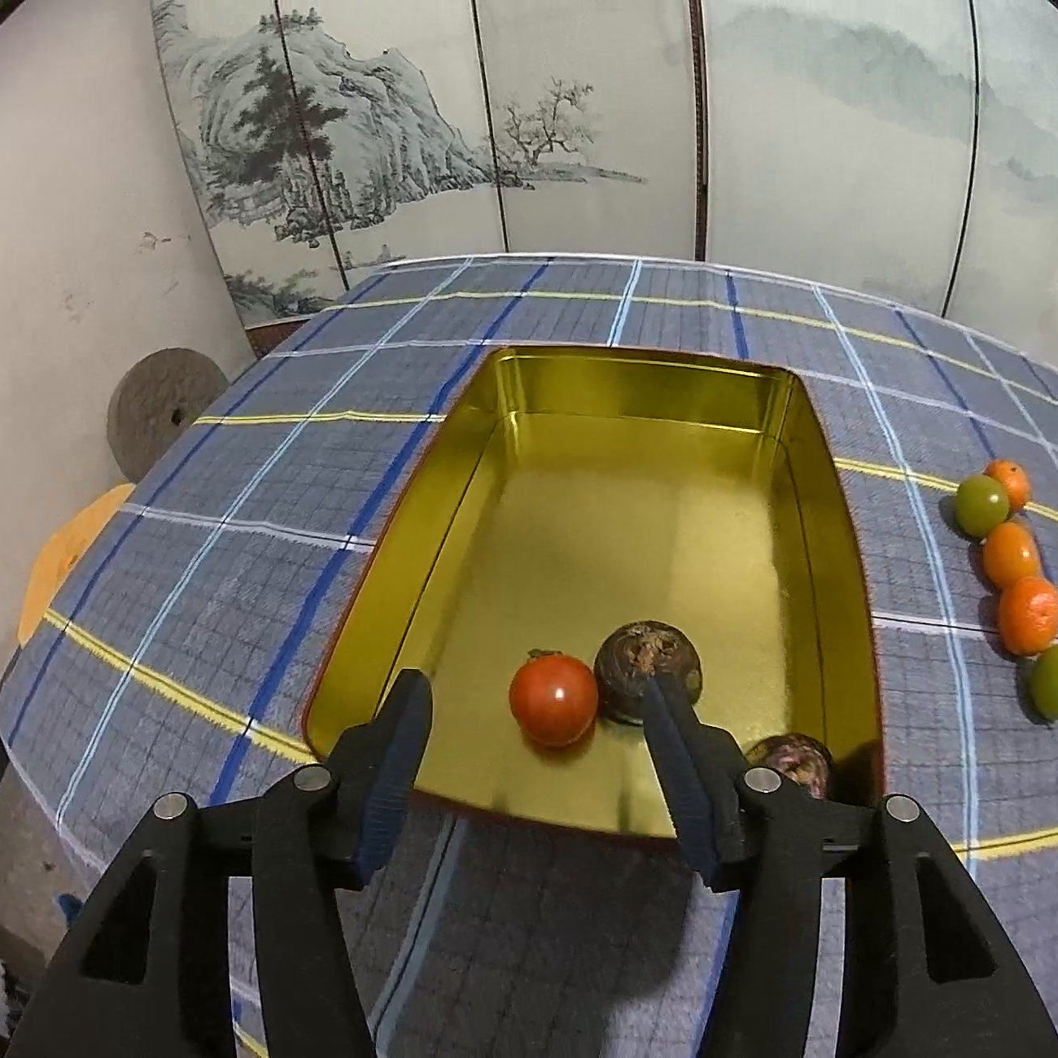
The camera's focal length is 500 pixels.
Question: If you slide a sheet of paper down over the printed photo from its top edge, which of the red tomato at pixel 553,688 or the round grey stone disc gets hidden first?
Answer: the round grey stone disc

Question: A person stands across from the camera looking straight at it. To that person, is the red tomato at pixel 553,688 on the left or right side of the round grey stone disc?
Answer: left

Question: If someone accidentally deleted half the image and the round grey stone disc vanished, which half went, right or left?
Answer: left

